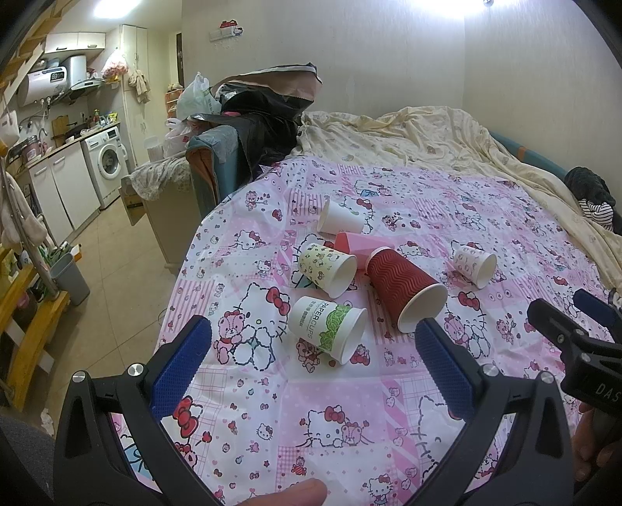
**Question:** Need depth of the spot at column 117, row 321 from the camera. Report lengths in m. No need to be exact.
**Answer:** about 0.85 m

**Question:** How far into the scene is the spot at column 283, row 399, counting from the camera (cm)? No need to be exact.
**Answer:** about 23 cm

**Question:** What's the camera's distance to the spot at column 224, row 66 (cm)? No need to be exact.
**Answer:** about 116 cm

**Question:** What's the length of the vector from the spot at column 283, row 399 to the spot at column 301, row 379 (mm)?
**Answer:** about 35 mm

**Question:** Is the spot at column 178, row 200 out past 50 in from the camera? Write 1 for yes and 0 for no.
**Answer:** 0

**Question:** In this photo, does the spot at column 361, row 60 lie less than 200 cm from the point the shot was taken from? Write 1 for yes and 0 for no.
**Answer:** 1

